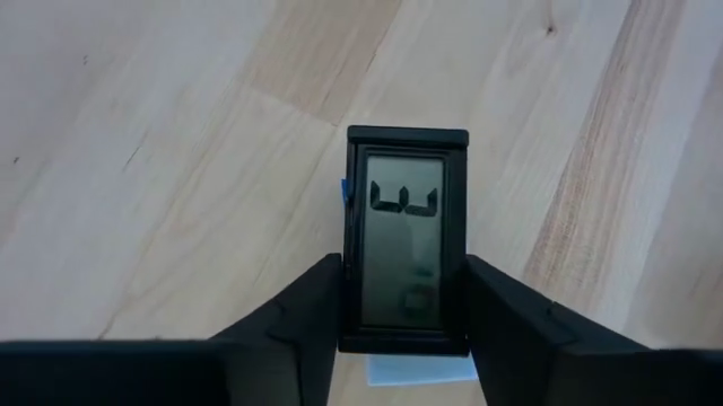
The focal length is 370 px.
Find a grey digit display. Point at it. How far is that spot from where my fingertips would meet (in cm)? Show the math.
Where the fingertips would meet: at (398, 270), depth: about 11.0 cm
Grey digit display: at (404, 186), depth: about 10.4 cm
Forward = object depth - fingertip depth = 10.4 - 11.0 = -0.6 cm
Right of the fingertips: about 0.1 cm
Down from the fingertips: about -2.5 cm
Total distance = sqrt(forward^2 + right^2 + down^2) = sqrt((-0.6)^2 + 0.1^2 + (-2.5)^2) = 2.6 cm
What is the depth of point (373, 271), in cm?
10.0
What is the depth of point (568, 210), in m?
0.156
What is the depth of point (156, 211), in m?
0.143
